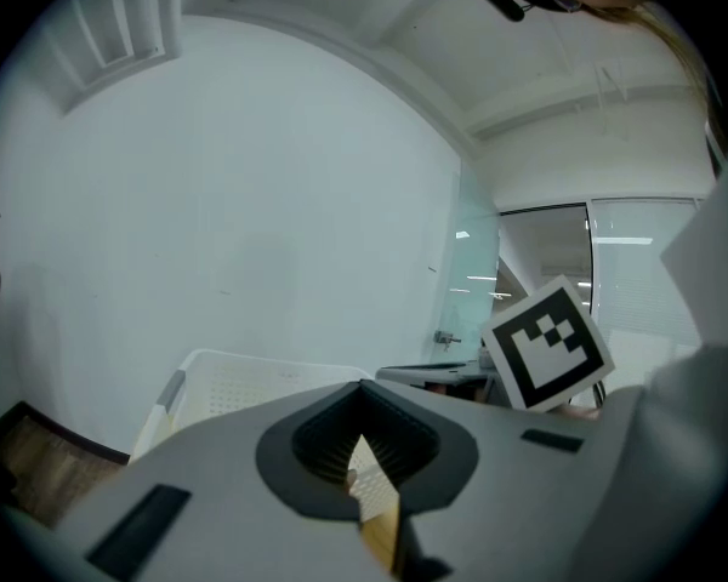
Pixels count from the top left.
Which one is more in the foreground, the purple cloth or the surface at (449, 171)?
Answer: Purple cloth not visible.
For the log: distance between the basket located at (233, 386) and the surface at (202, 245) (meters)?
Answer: 0.50 meters.
